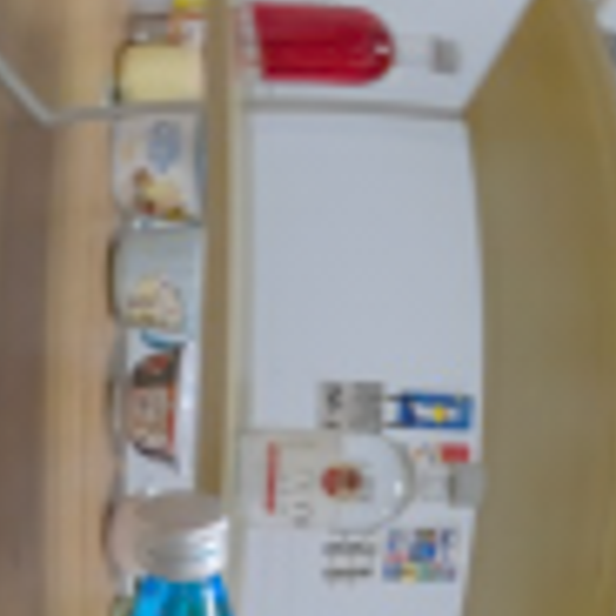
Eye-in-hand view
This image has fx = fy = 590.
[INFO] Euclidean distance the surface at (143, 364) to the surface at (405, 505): 43.6 centimetres
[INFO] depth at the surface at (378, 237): 214.5 centimetres
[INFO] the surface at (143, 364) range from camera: 59.0 centimetres
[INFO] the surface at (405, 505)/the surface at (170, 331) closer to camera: the surface at (405, 505)
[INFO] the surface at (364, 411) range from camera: 204.8 centimetres
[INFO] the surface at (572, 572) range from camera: 23.3 centimetres
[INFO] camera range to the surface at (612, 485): 21.3 centimetres
